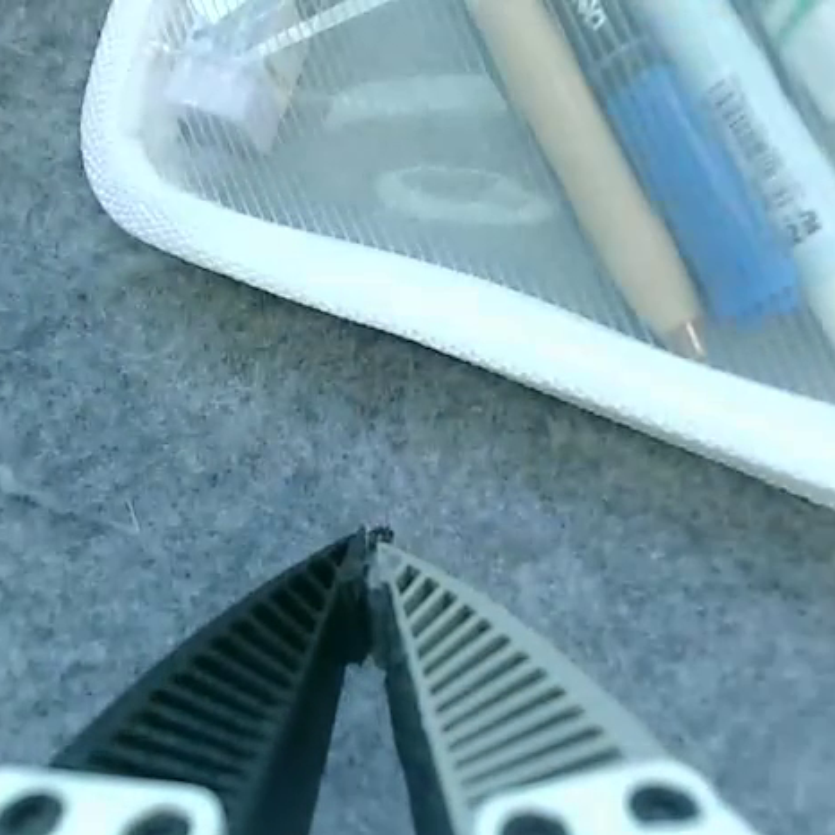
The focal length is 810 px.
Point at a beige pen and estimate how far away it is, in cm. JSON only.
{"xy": [538, 67], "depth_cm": 14.7}
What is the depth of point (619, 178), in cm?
14.1
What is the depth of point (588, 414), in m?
0.139
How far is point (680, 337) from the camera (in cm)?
13.6
